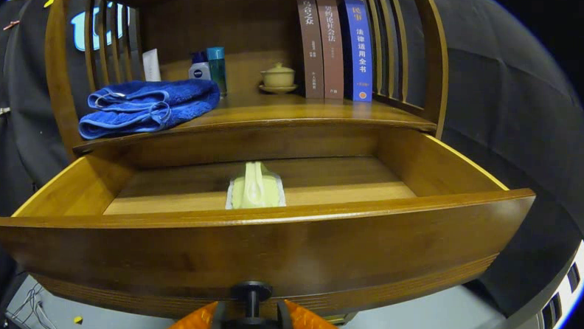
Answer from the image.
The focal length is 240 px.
Operator: From where the camera is, is the wooden cabinet near [248, 40] the more distant one compared to the folded blue towel near [145, 107]? True or false?
Robot: true
Operator: which is deeper the spot at [438, 308] or the white tube near [151, 65]
Robot: the spot at [438, 308]
Operator: Kindly provide the distance between the saucer near [278, 89] and the drawer near [263, 243]. Give it in cm.
Robot: 45.3 cm
Operator: Estimate the camera's range to the drawer near [263, 243]. Give it in cm.
Robot: 11.9 cm
Operator: Depth to the saucer near [278, 89], please. Give it in cm.
Robot: 50.6 cm
Operator: checking depth order, the spot at [349, 216] or the spot at [91, 199] nearer the camera?
Robot: the spot at [349, 216]
